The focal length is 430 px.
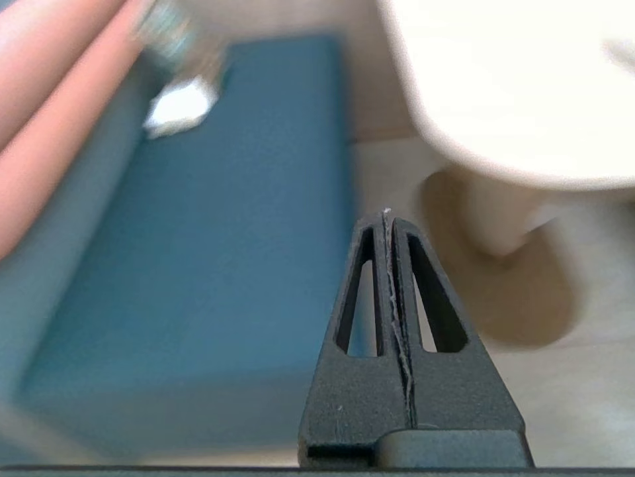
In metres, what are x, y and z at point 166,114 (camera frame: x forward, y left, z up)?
(1.046, 0.352, 0.289)

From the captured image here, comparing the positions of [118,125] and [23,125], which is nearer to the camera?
[23,125]

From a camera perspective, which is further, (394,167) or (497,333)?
(394,167)

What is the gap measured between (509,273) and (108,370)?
103.9 cm

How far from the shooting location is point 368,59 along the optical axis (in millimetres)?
1508

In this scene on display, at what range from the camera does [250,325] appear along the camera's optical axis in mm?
628

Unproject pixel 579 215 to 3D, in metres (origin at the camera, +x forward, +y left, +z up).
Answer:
(1.350, -0.851, 0.074)

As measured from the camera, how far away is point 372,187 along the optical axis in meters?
1.541

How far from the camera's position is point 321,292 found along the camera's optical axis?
0.662 m

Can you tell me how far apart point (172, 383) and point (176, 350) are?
0.047 m

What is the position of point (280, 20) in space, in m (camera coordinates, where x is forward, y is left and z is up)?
(1.407, 0.115, 0.698)

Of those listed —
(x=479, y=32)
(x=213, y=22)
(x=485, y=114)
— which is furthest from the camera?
(x=213, y=22)

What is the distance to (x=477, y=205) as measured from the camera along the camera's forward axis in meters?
1.162

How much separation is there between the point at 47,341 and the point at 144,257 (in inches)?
7.28

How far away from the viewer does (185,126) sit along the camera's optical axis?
1.044m

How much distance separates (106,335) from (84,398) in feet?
0.290

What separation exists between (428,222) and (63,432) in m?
1.090

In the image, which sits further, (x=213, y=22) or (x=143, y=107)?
(x=213, y=22)

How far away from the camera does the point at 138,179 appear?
0.924 metres

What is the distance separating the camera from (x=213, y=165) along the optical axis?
92.2 centimetres

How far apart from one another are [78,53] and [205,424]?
0.685 metres

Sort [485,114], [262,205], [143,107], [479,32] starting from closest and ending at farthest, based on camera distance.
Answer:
1. [485,114]
2. [479,32]
3. [262,205]
4. [143,107]

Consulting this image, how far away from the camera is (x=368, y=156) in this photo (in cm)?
166.0
